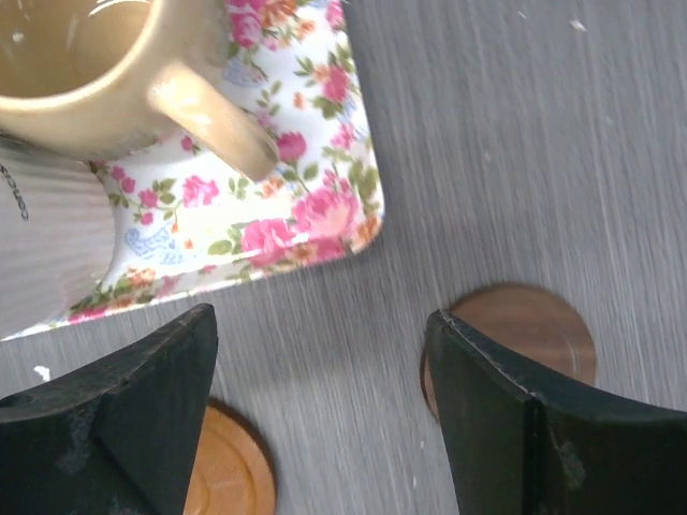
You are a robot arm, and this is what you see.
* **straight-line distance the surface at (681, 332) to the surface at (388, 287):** 15.6cm
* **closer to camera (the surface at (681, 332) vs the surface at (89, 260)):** the surface at (89, 260)
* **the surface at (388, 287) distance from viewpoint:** 23.7cm
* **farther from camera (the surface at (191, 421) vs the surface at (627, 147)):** the surface at (627, 147)
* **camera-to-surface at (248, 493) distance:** 23.5cm
